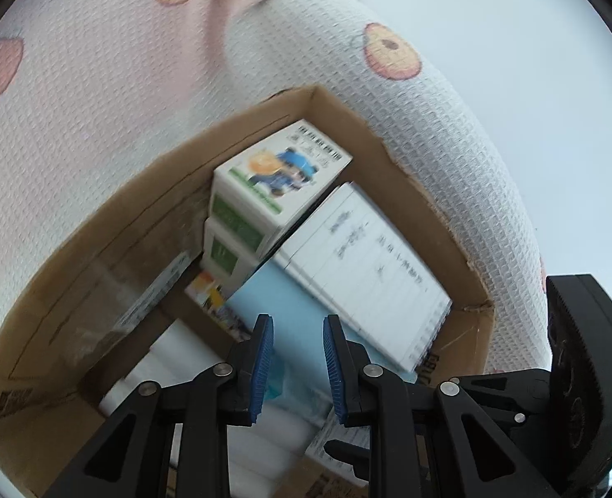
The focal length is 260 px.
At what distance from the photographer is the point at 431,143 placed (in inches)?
7.14

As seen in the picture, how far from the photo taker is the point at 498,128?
218 mm

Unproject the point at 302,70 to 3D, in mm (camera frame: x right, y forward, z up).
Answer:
(-4, 199, 169)

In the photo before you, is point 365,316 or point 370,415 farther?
point 365,316

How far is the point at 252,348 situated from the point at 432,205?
0.578ft

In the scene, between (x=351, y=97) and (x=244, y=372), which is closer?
(x=244, y=372)

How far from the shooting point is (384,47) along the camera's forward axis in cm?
16.1

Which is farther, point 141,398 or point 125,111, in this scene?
point 125,111

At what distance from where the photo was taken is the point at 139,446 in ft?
0.13

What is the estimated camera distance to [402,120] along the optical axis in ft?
0.60

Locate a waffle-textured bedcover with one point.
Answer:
(101, 118)

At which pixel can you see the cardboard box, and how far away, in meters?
(412, 196), 0.192 meters

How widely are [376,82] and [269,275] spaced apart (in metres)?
0.18

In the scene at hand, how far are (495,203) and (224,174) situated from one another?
0.720ft

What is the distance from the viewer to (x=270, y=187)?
142 millimetres

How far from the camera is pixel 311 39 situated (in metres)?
0.18

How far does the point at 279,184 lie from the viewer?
144mm

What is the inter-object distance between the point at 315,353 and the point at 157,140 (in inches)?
11.10

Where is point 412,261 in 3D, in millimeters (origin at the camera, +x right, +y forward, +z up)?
(86, 192, -10)
